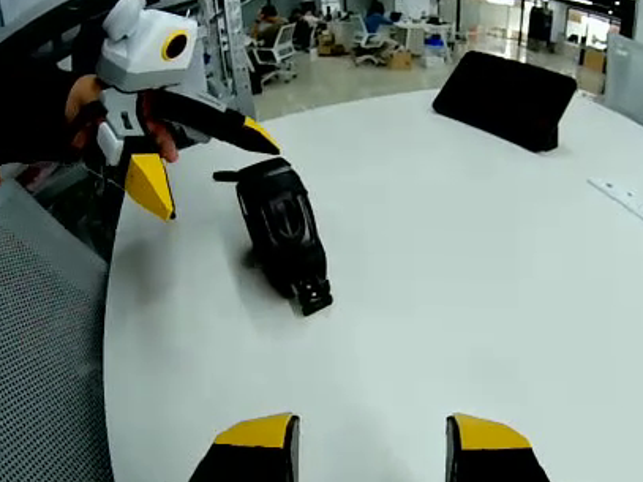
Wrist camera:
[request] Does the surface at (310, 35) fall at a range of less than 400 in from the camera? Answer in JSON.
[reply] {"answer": true}
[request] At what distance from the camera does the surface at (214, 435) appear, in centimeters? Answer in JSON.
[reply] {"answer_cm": 17.5}
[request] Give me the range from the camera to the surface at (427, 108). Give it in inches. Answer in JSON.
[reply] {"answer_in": 22.3}
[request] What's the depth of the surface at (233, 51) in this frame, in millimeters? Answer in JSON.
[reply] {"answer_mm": 973}
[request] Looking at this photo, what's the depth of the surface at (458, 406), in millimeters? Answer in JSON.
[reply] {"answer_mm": 166}
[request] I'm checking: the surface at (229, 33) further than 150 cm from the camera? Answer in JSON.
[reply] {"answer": false}
